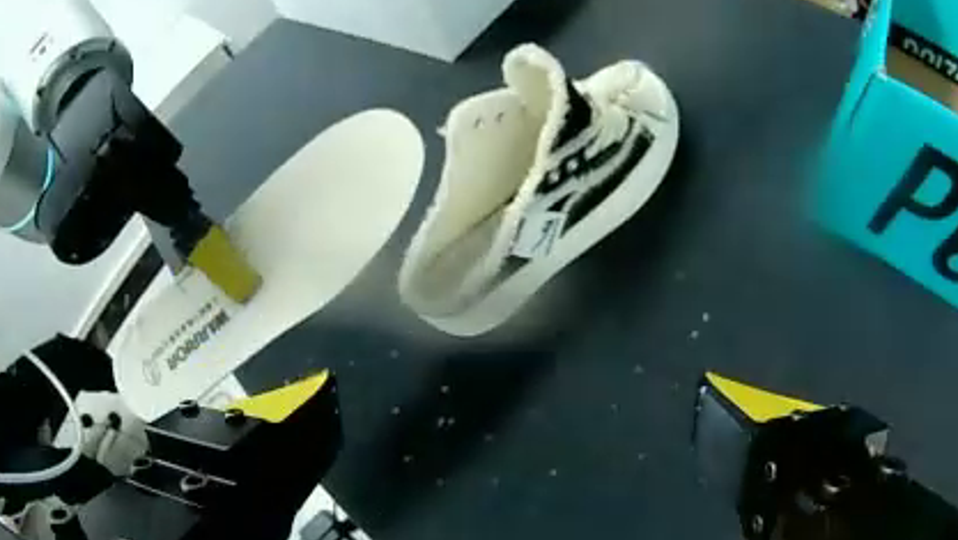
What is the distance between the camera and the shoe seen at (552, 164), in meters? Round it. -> Somewhere near 0.28 meters.
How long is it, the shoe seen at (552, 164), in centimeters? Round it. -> Around 23 centimeters long.
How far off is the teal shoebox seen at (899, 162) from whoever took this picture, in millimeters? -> Looks like 231 millimeters.
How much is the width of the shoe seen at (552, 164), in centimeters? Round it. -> I'd estimate 13 centimeters.
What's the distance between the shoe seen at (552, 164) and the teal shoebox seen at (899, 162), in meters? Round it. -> Estimated: 0.22 meters.
